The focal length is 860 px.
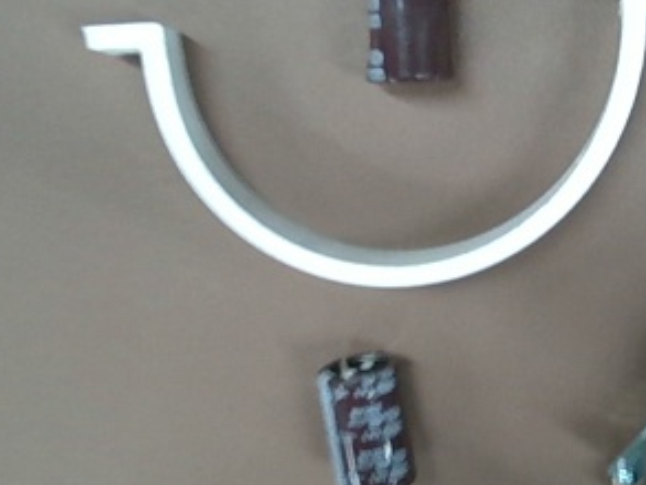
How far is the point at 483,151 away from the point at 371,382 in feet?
0.29

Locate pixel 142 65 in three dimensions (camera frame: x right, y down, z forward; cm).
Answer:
(-6.3, -6.2, 31.6)

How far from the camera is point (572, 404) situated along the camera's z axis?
0.998ft

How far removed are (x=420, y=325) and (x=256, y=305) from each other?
6.2 cm

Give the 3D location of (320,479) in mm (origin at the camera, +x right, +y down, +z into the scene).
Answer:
(-1, 93, 333)

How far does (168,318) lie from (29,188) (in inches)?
2.75

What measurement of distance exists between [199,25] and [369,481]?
17.1 cm

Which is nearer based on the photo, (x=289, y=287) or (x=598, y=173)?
(x=598, y=173)

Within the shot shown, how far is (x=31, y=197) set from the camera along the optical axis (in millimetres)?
336

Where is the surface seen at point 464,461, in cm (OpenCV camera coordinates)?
(5.4, 8.4, 31.8)

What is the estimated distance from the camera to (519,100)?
28.9 centimetres

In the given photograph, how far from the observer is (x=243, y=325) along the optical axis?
32.7 centimetres

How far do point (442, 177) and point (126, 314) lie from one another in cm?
13.2

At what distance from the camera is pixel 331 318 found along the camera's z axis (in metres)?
0.32

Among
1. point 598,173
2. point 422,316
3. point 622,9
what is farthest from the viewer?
point 422,316

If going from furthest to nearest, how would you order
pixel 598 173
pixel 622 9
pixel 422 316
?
pixel 422 316 → pixel 598 173 → pixel 622 9

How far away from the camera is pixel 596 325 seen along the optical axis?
297 millimetres

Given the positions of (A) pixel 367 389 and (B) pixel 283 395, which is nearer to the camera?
(A) pixel 367 389

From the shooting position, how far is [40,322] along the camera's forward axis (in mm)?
345

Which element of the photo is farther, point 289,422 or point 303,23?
point 289,422

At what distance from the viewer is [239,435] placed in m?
0.34

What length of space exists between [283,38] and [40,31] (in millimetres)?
88

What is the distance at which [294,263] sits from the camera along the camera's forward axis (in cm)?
29.4
